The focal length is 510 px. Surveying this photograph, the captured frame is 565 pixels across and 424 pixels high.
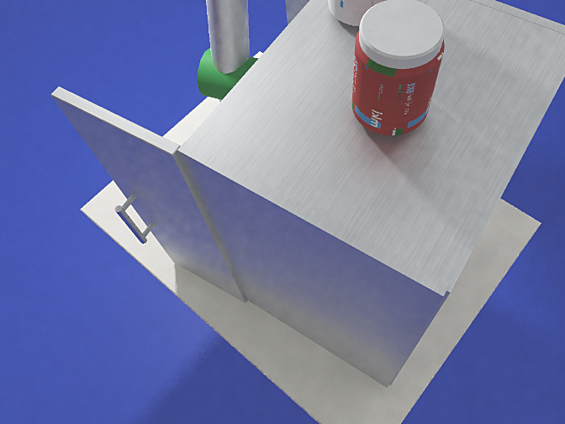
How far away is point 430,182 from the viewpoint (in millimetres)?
489

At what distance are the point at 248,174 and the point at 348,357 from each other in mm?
478

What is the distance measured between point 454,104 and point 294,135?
0.17 metres

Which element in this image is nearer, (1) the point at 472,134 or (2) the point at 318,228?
(2) the point at 318,228

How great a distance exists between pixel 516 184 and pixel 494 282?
97.1cm

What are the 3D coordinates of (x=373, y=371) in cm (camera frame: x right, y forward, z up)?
(15.2, 84.0, -26.5)

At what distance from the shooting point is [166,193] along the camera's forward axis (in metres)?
0.66

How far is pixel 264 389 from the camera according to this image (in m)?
1.55

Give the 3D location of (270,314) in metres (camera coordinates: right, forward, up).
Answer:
(-0.023, 0.962, -0.193)

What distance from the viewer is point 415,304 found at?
490 millimetres

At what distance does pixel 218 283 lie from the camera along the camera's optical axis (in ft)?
3.16

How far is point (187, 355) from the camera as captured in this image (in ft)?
5.30

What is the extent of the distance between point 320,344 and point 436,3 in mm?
592

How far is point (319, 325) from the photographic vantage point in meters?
0.80

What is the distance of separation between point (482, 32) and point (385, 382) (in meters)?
0.57

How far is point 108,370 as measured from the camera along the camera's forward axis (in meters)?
1.62

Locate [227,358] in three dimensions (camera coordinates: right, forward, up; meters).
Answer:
(-0.172, 1.599, -0.459)

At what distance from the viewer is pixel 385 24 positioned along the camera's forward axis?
1.441ft

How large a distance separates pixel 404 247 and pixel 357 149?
0.12 metres
